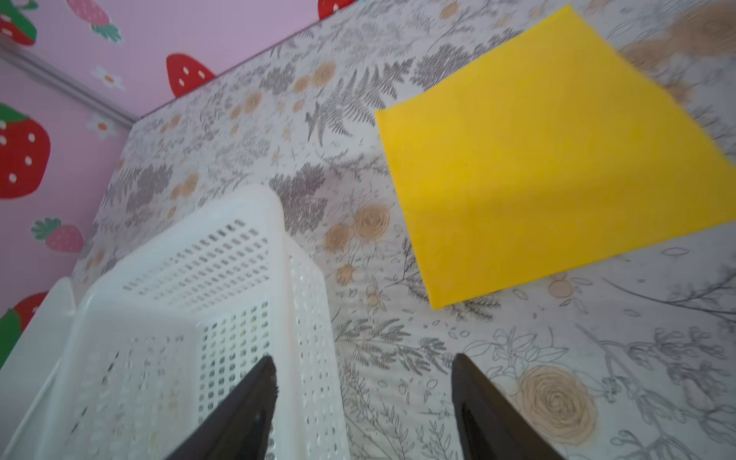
A person stands in front of the camera, facing it. Which of their hands, right or left, is farther from the white perforated basket seen at x=216, y=296?
left
Suppose a sheet of paper hides the photo's right half. Would most of the white perforated basket seen at x=216, y=296 be hidden?
no
